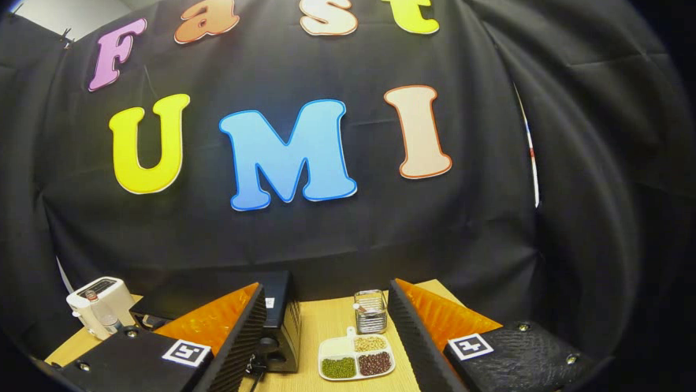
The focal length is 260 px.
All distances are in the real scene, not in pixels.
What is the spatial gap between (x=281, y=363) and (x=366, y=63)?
84.5 centimetres

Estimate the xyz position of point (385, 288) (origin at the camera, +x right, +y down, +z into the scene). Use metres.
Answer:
(0.122, 0.324, 0.732)

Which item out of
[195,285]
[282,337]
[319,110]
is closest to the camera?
[282,337]

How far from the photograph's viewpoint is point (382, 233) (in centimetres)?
69.5

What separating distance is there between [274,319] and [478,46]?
104.3 centimetres

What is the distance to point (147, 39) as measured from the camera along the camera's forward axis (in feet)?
1.581

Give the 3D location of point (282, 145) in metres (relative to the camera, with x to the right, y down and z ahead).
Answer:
(-0.165, -0.145, 0.612)

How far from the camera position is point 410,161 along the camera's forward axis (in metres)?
0.671

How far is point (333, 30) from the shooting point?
23.37 inches

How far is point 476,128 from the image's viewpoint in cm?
68.5

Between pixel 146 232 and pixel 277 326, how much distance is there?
53.9cm

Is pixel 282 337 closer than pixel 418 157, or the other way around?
pixel 282 337

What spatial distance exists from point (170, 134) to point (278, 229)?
43.1 cm

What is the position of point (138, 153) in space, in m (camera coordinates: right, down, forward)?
(-0.609, -0.133, 0.540)

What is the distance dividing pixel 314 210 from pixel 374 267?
26.1 cm

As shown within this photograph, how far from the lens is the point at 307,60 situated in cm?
59.2

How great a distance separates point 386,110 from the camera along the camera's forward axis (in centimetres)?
64.6

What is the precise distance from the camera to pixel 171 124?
0.549 metres

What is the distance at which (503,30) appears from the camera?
1.862ft

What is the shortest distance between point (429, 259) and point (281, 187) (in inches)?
19.85

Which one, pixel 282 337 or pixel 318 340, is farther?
pixel 318 340

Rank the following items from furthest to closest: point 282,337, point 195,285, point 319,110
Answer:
point 319,110 → point 195,285 → point 282,337
